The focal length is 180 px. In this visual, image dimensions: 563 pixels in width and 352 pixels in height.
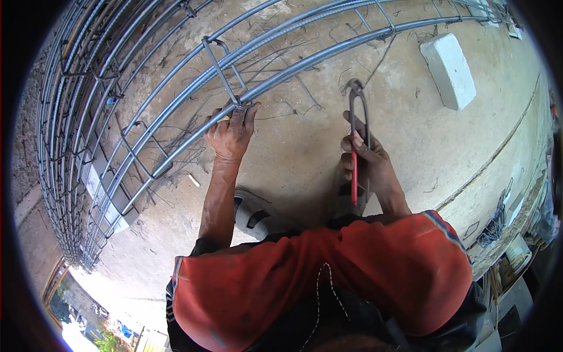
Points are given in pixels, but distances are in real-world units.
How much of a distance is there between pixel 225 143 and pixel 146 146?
0.34 m

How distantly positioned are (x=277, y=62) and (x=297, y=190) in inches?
12.52

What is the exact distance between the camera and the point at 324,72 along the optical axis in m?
0.35

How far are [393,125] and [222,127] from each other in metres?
0.40

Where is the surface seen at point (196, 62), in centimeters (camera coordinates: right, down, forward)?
(-21.5, -26.3, 32.6)

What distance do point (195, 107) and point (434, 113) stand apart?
641mm

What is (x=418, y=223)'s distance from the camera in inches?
4.28

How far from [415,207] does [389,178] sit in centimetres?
37.4

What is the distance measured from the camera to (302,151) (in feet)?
1.40

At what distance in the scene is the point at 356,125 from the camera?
280mm

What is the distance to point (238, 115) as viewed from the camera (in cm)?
27.3

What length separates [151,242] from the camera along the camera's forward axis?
0.58m

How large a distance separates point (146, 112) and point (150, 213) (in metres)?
0.36

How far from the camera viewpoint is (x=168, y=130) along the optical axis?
1.292 ft

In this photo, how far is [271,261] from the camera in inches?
7.53

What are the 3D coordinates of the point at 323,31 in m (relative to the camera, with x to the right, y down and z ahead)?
(0.077, -0.317, 0.305)

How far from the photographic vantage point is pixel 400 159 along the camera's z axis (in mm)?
434

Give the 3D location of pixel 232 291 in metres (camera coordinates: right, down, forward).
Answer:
(-0.049, 0.102, 0.128)
